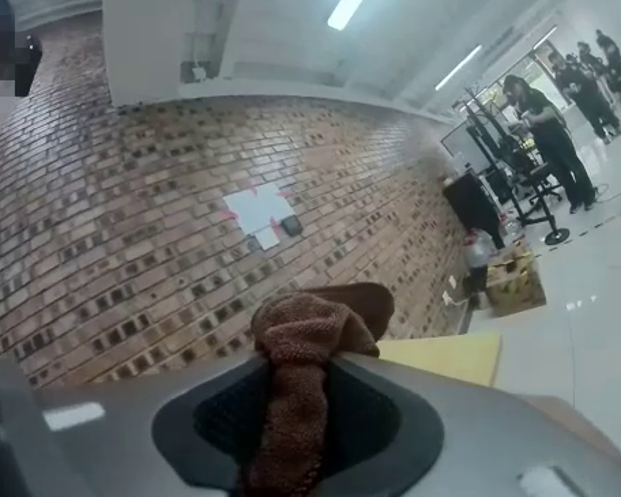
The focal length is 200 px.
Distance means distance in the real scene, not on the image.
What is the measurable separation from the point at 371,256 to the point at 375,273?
10.1 cm

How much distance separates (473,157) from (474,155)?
0.033m

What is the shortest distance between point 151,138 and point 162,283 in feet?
2.498

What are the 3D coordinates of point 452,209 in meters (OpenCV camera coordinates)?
(1.721, -0.476, 2.205)

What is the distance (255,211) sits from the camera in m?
0.948

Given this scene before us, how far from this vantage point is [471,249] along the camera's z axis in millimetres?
1760

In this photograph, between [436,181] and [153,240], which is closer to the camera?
[153,240]

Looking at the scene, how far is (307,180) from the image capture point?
3.913 feet

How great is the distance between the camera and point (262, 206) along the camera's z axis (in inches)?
38.46

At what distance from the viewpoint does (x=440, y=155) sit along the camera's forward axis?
114.59 inches

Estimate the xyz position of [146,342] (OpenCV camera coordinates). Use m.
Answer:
(-0.561, 0.325, 0.552)

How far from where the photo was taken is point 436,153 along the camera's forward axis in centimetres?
284.9

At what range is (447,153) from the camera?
3127 millimetres

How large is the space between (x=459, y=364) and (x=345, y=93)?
8.771 feet

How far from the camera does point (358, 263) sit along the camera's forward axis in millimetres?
1138

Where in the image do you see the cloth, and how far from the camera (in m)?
[304, 334], 0.097 m

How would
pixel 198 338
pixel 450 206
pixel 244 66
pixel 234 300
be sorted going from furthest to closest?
pixel 450 206 > pixel 244 66 > pixel 234 300 > pixel 198 338

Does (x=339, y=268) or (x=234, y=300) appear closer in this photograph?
(x=234, y=300)
